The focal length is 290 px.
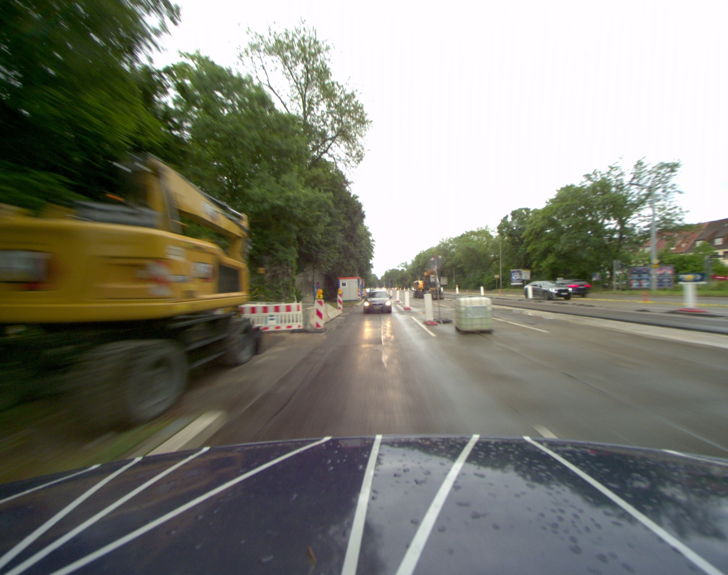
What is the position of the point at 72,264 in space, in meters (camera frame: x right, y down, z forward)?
(-3.32, -0.26, 3.51)

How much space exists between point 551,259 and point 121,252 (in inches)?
1754

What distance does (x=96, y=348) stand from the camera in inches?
157

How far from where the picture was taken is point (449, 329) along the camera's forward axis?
448 inches

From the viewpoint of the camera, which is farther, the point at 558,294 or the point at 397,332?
the point at 558,294

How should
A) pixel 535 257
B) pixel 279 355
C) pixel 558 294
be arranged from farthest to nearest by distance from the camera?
pixel 535 257 > pixel 558 294 > pixel 279 355

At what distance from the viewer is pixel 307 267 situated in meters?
28.0

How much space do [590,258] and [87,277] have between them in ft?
141

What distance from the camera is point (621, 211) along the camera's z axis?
107ft

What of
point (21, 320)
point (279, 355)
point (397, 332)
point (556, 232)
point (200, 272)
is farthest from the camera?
point (556, 232)

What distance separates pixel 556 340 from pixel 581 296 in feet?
67.4

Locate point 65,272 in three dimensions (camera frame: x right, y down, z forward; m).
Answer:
(-3.40, -0.16, 3.51)

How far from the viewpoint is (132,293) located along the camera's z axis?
3745mm

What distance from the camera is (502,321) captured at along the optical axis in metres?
12.7

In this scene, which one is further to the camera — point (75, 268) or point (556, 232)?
point (556, 232)

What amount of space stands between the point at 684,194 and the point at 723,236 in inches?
1416

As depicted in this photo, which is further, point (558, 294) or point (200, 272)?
point (558, 294)

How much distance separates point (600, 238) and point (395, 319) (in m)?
33.8

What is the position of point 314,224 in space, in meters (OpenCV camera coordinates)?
(-2.94, -3.87, 18.02)

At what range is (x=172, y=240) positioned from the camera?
5.47m

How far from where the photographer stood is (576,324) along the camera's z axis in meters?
11.2

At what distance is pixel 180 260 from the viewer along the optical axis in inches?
174

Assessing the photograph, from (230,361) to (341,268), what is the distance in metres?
31.8
